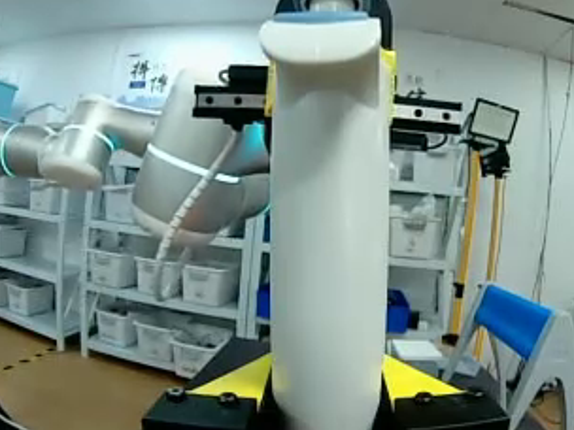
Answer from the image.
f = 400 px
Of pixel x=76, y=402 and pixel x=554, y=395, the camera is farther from pixel x=554, y=395.
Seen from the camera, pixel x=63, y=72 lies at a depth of 3.14 m.
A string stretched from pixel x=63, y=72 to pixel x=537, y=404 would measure 4.73 m.
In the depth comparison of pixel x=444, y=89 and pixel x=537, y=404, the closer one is pixel x=537, y=404.
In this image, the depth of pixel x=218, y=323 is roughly 2.60 m.
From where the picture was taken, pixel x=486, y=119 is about 1.85 m away.
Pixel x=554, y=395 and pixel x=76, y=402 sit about 3.13 m from each other.
